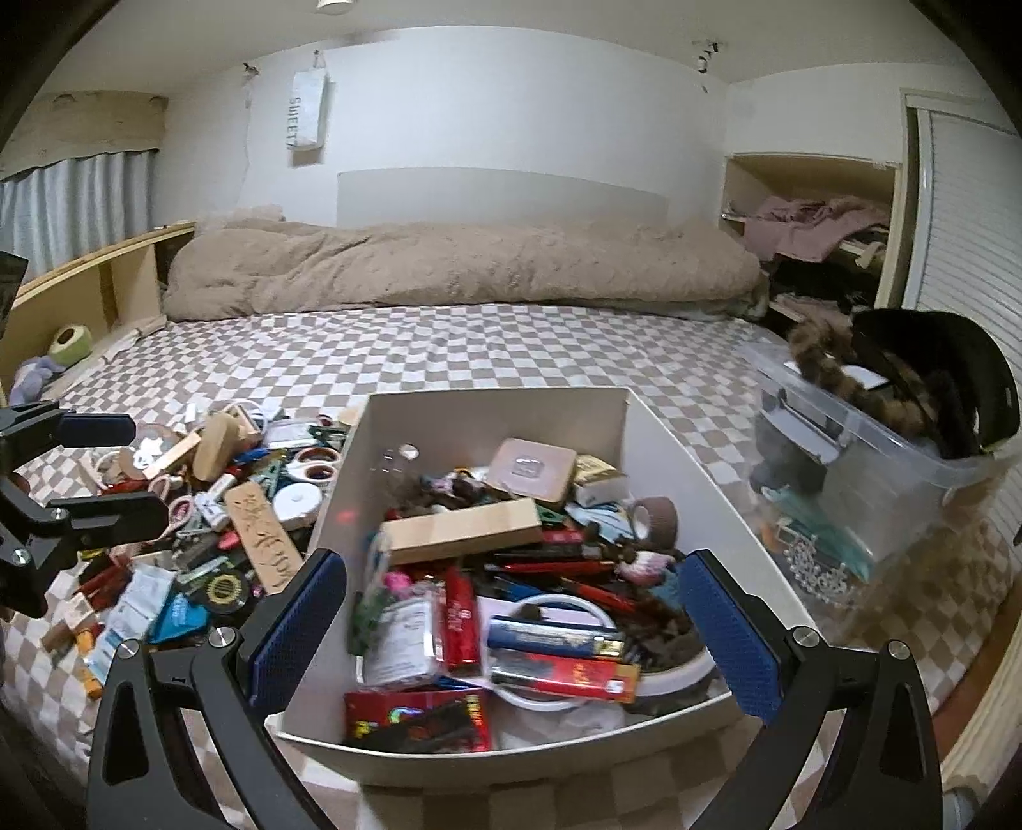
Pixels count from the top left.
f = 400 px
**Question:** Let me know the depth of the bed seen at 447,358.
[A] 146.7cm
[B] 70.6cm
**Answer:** B

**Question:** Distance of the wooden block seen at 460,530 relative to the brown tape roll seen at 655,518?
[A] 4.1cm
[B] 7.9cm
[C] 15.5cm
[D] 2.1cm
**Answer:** C

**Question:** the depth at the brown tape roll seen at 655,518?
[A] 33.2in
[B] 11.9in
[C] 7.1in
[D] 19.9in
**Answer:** B

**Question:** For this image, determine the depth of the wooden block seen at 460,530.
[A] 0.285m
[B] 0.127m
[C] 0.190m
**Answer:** A

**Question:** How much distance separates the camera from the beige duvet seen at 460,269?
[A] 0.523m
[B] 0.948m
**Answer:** B

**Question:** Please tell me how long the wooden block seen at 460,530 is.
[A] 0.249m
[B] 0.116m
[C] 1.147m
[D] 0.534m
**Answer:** B

